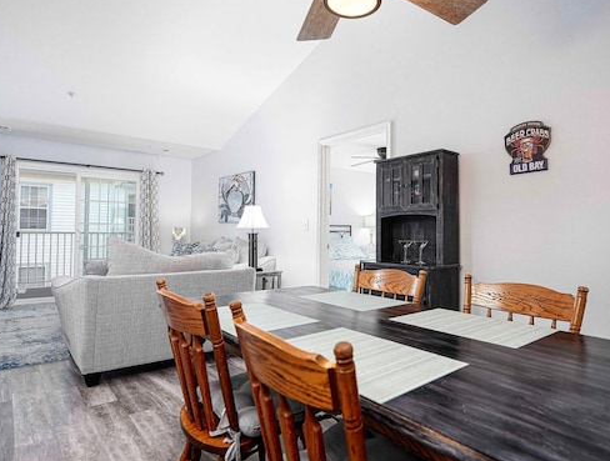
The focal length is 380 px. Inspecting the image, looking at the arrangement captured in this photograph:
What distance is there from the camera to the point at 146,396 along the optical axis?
8.32ft

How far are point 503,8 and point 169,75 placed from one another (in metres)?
3.65

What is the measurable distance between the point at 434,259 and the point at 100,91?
14.3 ft

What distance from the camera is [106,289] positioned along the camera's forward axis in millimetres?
2614

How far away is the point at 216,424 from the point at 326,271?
319 cm

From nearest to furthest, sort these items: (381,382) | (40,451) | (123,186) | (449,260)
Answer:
(381,382)
(40,451)
(449,260)
(123,186)

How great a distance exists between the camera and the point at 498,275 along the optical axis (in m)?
2.78

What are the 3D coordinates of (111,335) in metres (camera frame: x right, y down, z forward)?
(-1.32, 0.72, 2.69)

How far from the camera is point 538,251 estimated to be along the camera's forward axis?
2.56m

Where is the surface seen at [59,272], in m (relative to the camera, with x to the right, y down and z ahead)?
(-4.04, 0.70, 6.51)

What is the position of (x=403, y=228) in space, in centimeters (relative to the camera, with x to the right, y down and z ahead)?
(90, -2, 344)

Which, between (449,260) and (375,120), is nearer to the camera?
(449,260)

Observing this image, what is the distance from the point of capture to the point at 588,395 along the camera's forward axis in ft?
2.64

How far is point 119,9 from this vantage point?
3669 mm

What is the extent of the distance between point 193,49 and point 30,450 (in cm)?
387

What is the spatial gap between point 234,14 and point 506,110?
109 inches

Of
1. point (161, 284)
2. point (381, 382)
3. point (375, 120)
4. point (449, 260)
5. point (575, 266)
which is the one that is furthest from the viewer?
point (375, 120)

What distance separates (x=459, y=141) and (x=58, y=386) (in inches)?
135

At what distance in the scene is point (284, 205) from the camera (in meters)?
4.95

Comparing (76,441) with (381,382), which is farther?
(76,441)

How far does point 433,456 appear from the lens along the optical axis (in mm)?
678

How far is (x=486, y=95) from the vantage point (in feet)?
9.32

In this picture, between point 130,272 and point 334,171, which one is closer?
point 130,272
